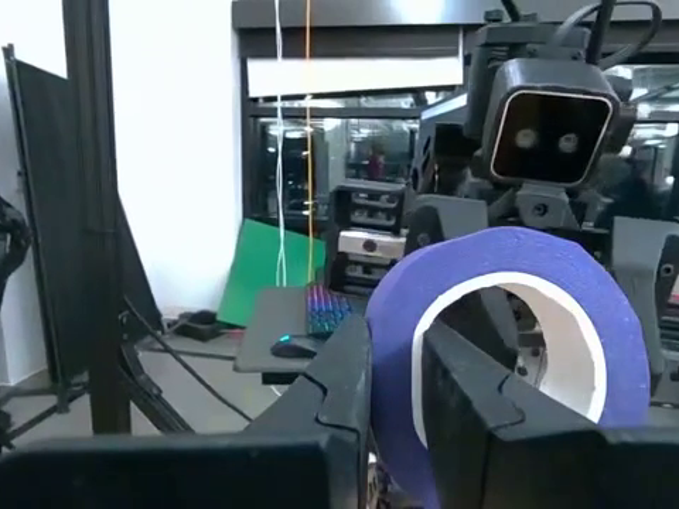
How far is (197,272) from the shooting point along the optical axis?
4085 mm

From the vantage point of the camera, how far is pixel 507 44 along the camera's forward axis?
25.2 centimetres

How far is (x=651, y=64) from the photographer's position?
3478mm

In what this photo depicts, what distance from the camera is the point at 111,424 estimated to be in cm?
54.5

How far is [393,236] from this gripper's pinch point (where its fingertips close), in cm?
11.9

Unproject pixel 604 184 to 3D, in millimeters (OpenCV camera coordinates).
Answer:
(127, -33, 214)

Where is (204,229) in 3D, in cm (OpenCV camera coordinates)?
(-118.9, -21.9, 408.6)

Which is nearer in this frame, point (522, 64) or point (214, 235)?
point (522, 64)

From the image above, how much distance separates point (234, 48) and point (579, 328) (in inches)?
179.51

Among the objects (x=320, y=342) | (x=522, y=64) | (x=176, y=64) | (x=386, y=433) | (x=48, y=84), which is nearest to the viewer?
(x=386, y=433)

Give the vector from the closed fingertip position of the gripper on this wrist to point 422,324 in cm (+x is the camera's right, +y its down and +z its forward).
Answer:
(0.4, -0.3, -1.0)

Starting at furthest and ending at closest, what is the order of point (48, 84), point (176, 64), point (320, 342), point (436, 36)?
point (436, 36)
point (176, 64)
point (48, 84)
point (320, 342)

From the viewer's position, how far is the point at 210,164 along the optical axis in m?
4.05

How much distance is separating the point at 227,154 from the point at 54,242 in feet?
6.59

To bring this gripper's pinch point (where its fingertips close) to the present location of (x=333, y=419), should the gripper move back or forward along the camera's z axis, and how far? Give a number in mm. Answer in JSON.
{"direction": "back", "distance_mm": 48}

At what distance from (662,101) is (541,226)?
427.9 cm

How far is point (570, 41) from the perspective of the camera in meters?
0.23

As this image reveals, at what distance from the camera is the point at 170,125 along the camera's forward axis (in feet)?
12.13

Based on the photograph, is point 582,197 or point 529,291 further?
point 582,197

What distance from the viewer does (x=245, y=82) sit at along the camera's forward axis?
430.9cm

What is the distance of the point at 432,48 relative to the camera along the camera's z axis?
3.99 meters

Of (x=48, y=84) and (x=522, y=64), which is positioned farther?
(x=48, y=84)

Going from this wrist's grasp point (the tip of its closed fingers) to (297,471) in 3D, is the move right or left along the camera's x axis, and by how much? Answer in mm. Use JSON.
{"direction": "left", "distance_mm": 17}

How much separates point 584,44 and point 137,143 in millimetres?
3730

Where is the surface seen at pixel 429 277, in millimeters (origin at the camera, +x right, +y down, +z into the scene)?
(21, 5, 106)

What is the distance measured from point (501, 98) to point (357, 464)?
17.9cm

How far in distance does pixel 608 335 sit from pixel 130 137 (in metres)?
3.81
